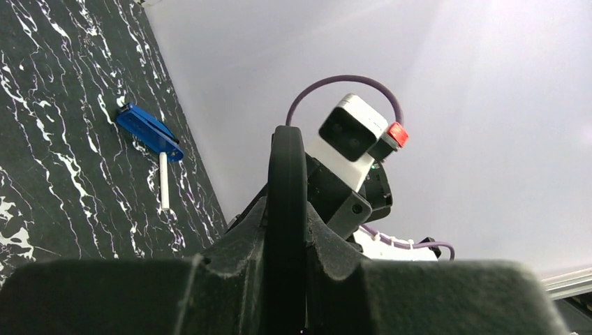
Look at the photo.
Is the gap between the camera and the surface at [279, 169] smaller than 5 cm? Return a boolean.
false
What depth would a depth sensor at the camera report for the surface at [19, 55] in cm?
37.7 cm
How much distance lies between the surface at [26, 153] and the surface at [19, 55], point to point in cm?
13.6 cm
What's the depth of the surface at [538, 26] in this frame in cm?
67.2 cm
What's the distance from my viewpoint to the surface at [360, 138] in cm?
23.8 cm
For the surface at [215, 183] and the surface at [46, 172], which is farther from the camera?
the surface at [215, 183]
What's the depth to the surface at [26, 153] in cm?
34.1 cm
